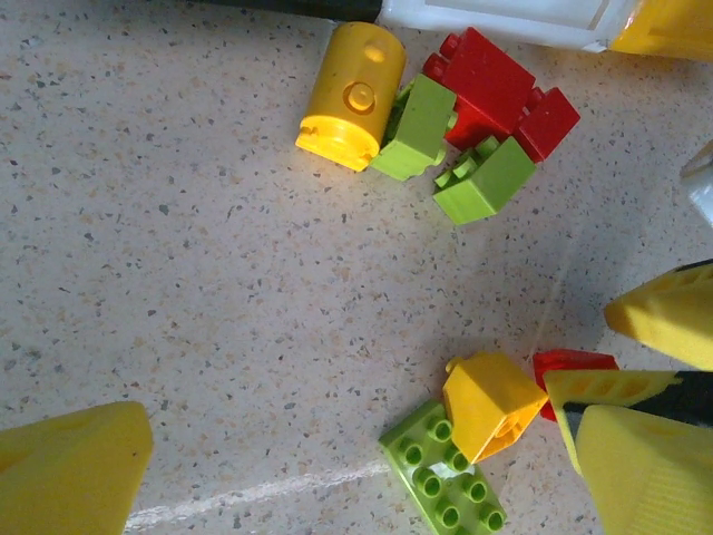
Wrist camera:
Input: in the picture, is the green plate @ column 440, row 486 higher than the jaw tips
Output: No.
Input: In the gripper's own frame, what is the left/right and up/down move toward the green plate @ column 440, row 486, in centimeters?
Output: 3.3 centimeters to the right / 9.0 centimeters down.
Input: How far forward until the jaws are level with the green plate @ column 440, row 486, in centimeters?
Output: Approx. 5.2 centimeters.
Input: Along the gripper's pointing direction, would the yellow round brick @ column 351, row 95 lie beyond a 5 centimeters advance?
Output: Yes.
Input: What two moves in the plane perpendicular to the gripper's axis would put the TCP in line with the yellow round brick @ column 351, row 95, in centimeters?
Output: 0.5 centimeters to the left / 5.6 centimeters up.
